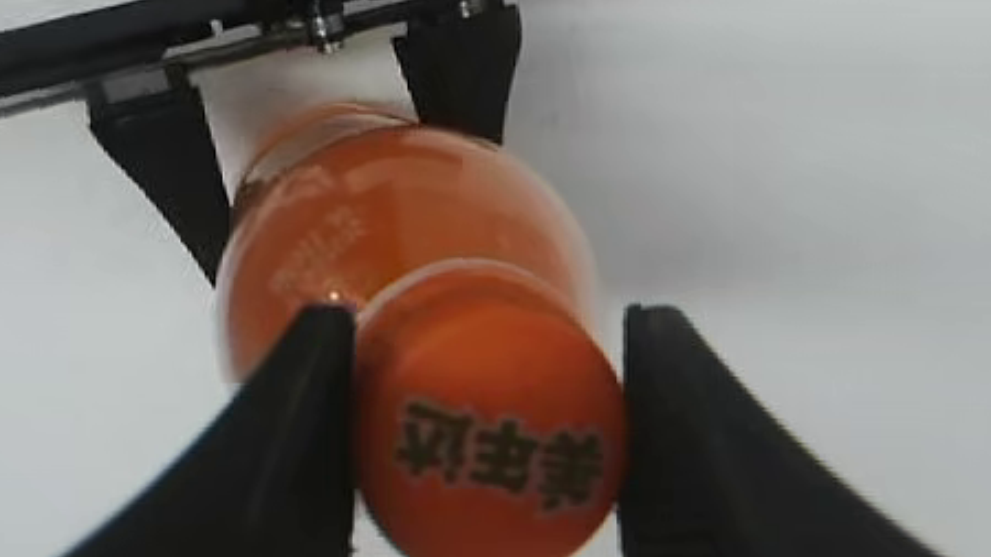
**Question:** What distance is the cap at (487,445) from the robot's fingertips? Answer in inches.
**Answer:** about 0.6 inches

